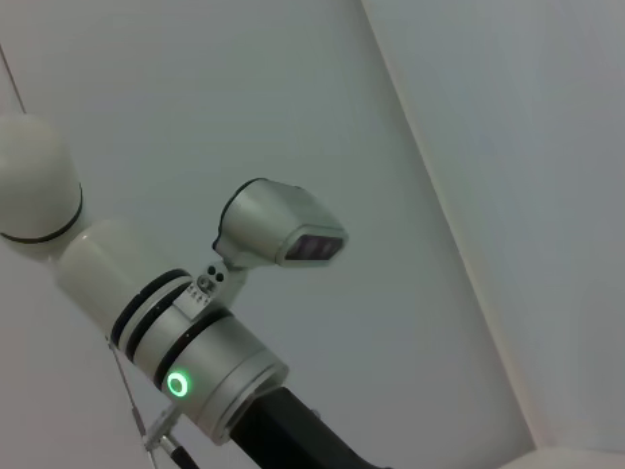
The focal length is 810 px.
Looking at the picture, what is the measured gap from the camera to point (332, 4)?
91.0 cm

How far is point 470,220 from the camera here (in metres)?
0.885

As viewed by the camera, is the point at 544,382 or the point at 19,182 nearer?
the point at 19,182

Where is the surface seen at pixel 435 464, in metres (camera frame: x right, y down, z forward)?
(0.130, 0.242, 0.871)

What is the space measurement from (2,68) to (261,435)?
1.633ft

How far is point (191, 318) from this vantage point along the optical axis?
1.497ft

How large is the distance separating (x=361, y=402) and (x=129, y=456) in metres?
0.241

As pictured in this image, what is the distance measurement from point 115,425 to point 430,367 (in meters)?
0.337

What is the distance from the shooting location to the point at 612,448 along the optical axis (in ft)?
2.618

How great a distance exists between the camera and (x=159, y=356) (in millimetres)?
452

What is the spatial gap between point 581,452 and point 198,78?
21.40 inches

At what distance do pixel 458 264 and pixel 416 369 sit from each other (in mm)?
129

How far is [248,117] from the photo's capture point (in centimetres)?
85.6

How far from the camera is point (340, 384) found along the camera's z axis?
850mm

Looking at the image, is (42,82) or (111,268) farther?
(42,82)

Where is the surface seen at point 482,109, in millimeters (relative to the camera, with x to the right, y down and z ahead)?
(168, -123, 807)

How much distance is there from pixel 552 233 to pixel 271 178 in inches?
11.29

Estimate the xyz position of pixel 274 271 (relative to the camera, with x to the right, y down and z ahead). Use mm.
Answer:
(-40, 38, 842)

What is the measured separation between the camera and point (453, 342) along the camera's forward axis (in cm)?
90.2

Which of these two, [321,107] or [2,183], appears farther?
[321,107]

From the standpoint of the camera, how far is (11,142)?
42.7 cm
